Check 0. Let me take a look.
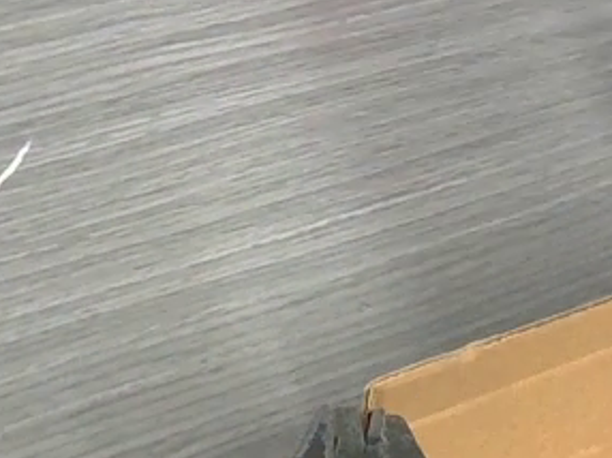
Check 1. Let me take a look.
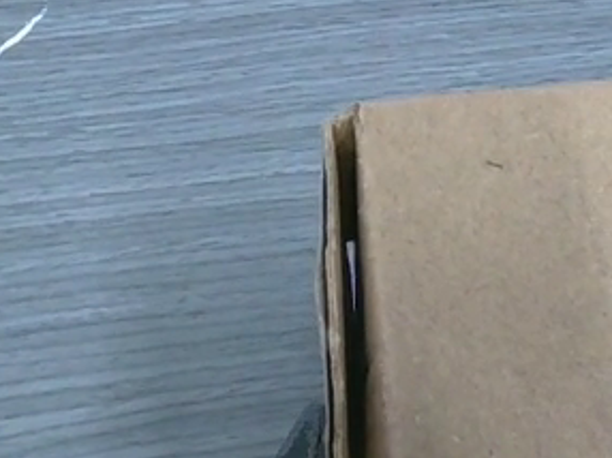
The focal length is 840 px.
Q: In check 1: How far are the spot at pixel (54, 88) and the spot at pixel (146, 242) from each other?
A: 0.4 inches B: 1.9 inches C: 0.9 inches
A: B
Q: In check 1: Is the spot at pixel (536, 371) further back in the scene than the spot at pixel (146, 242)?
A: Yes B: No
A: B
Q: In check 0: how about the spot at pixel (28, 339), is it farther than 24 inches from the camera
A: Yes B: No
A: B
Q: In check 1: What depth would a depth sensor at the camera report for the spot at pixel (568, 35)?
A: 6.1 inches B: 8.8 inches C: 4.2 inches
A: B
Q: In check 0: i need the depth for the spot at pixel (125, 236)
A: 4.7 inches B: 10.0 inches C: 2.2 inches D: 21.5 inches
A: B
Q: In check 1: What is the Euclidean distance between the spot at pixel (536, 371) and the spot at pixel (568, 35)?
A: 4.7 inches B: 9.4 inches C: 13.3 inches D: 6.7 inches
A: D
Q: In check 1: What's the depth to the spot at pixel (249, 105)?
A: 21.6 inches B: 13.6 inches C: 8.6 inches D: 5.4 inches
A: C
